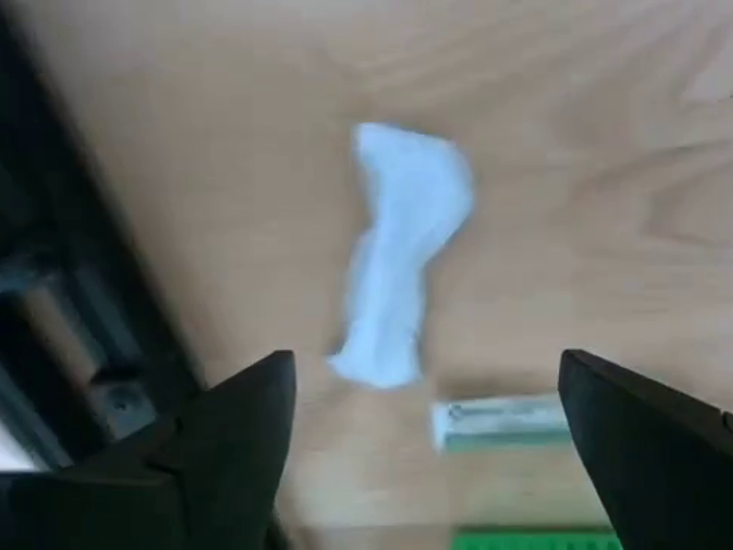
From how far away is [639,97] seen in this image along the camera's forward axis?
11.0 cm

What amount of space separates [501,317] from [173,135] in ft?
0.34

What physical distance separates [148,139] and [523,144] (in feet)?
0.32

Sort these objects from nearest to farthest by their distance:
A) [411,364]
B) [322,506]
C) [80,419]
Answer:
[411,364] → [80,419] → [322,506]

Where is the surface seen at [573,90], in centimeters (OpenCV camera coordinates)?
(4.7, -4.2, 11.1)

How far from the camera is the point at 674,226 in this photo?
124 millimetres

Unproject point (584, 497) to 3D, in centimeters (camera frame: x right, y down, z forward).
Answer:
(7.9, 8.1, 17.6)

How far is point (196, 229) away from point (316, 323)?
0.04 m

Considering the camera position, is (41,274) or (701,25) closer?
(701,25)

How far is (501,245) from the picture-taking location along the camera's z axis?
0.13m

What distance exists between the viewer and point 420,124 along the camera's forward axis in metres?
0.12

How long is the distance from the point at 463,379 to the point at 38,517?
132mm

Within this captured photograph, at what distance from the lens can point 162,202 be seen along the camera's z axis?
14.1cm

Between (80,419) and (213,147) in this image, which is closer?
(213,147)

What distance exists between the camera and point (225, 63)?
11.9cm

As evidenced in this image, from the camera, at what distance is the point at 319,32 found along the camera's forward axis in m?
0.11

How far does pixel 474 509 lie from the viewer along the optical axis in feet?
0.61

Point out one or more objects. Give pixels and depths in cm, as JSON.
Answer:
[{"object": "crumpled white packet", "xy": [399, 251], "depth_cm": 13.0}]
